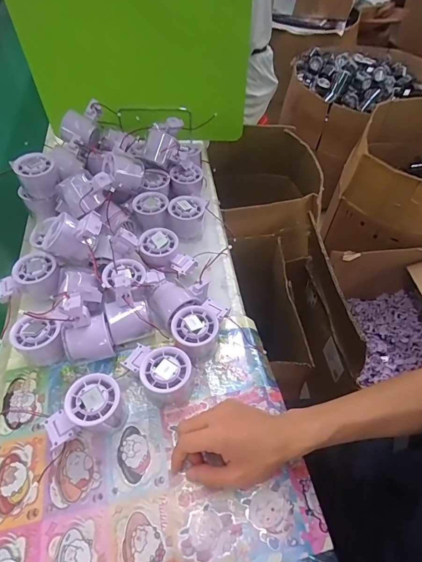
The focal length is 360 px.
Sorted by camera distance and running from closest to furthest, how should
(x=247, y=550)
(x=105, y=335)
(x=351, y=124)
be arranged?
1. (x=247, y=550)
2. (x=105, y=335)
3. (x=351, y=124)

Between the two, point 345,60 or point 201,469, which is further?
point 345,60

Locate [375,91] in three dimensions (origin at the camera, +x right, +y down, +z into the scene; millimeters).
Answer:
(561, -641, 1239)

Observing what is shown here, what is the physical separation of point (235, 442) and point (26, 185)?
1.622 feet

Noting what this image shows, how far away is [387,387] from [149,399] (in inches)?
10.97

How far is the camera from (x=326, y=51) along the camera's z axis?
1464 mm

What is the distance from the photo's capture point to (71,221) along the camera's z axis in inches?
19.66

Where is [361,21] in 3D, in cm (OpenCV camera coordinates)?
(65.0, -111.9, 159.8)

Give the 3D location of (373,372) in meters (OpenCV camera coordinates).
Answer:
(0.517, 0.294, 1.108)

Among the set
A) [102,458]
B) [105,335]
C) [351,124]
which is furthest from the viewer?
[351,124]

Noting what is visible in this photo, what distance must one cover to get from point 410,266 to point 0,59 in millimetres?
1500

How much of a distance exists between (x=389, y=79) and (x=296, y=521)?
4.597 ft

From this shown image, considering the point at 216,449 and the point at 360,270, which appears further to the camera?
the point at 360,270

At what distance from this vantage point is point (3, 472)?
1.266 feet

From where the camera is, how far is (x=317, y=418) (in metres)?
0.378

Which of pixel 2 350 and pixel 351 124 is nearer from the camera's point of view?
pixel 2 350

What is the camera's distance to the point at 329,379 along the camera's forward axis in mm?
921

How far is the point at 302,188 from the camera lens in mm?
1218

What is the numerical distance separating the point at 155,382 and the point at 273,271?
1.605 ft

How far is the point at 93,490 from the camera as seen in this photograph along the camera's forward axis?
14.73 inches

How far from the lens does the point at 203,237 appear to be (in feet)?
2.044

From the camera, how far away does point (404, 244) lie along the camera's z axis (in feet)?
3.421

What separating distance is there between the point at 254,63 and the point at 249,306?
2.548 ft
